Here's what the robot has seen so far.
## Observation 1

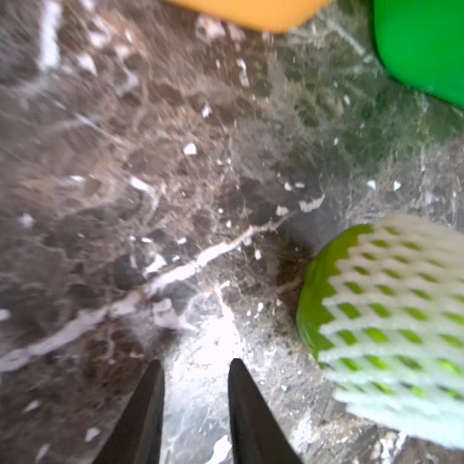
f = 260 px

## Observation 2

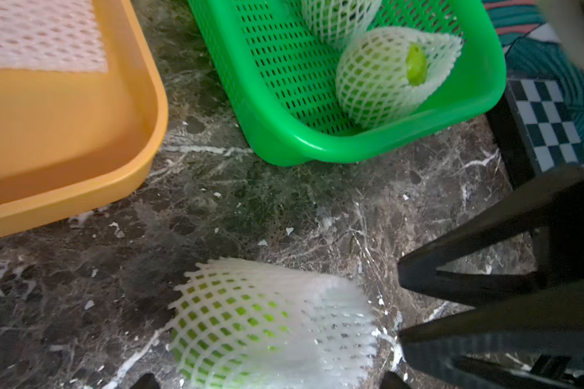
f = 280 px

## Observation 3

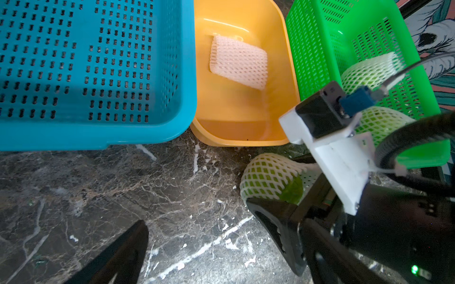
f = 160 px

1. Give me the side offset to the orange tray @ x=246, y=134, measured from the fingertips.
right by 3.7 centimeters
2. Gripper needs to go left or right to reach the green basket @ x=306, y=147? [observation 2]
right
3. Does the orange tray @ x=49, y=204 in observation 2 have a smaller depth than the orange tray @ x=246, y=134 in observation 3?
yes
